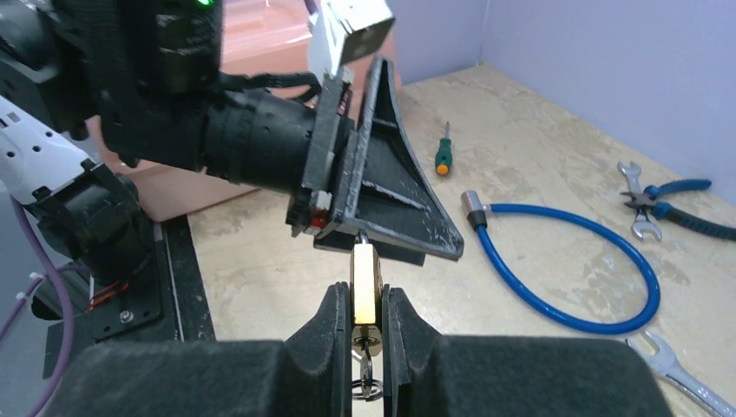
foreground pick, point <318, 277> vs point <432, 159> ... Point <318, 277>.
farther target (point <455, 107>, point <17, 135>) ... Point <455, 107>.
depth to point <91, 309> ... 0.429 metres.
